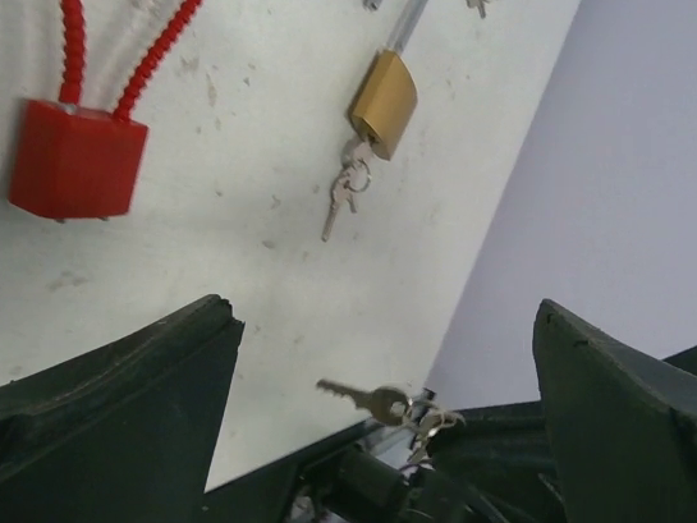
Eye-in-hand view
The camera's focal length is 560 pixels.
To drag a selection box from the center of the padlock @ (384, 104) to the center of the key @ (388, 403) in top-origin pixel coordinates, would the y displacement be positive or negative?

positive

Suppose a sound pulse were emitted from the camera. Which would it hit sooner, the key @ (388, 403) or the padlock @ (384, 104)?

the key

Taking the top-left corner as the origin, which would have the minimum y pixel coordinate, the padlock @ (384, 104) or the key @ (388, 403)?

the padlock

